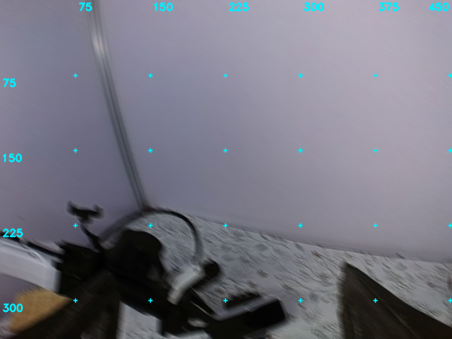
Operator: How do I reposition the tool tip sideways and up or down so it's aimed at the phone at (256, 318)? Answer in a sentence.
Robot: You point straight at the phone at (256, 318) after moving 5.5cm to the right and 34.3cm down.
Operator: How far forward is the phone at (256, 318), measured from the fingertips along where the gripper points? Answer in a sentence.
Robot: In the pointing direction, the distance still to close between the jaws and the phone at (256, 318) is 17.3cm.
